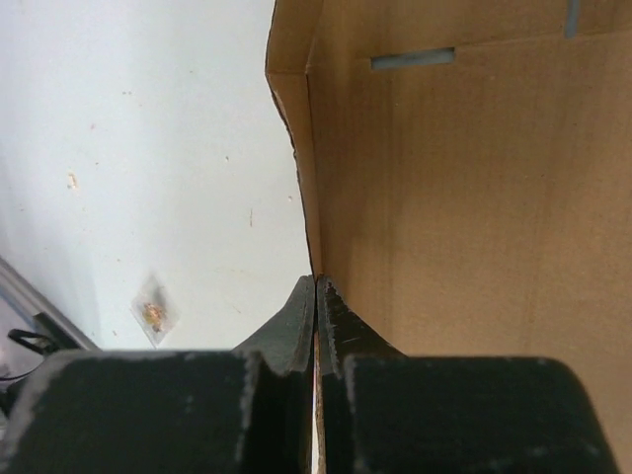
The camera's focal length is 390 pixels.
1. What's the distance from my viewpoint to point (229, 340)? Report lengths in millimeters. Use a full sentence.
The range from the camera to point (229, 340) is 257 mm.
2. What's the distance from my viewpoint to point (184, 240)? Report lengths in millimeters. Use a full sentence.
The range from the camera to point (184, 240) is 250 mm.
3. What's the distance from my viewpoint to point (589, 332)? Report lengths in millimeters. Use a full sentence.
The range from the camera to point (589, 332) is 129 mm.
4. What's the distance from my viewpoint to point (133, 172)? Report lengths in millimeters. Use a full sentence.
The range from the camera to point (133, 172) is 258 mm.
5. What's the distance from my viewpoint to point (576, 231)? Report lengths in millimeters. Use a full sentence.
The range from the camera to point (576, 231) is 118 mm.
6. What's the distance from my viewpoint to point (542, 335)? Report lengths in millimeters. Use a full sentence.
The range from the camera to point (542, 335) is 138 mm.
